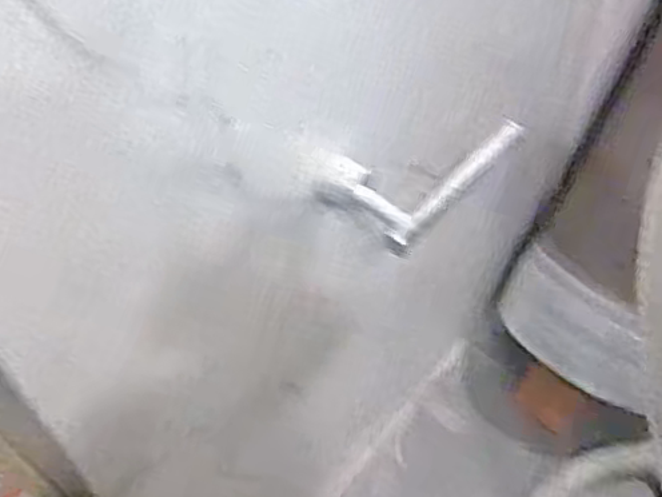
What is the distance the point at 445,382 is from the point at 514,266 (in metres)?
0.189

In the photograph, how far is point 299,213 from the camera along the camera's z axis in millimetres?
629

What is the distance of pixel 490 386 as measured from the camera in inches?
45.37

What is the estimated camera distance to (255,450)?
78.6 centimetres

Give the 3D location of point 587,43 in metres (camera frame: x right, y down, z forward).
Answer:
(0.302, -0.241, 0.931)

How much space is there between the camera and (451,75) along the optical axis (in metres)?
0.848

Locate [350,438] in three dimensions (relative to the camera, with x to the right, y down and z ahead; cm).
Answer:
(2.5, 23.0, 102.2)

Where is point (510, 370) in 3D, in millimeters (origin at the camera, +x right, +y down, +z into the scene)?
(254, 173, 1163)

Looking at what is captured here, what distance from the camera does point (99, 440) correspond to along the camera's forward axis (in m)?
0.599

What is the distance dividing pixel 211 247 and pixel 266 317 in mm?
139

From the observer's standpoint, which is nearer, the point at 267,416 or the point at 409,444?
the point at 267,416

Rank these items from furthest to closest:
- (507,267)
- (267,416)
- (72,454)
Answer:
(507,267), (267,416), (72,454)

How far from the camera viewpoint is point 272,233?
0.625 meters

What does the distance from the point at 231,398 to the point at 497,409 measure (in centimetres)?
53.7

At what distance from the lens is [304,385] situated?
0.826m

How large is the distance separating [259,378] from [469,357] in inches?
19.82

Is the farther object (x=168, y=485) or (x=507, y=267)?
(x=507, y=267)

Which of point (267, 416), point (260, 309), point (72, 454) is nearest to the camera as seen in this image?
point (72, 454)

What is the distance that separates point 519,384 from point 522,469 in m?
0.119

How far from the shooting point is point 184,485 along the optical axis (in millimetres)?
717

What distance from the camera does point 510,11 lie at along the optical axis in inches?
32.69

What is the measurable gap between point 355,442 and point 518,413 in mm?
251

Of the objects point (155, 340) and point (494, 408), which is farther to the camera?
point (494, 408)
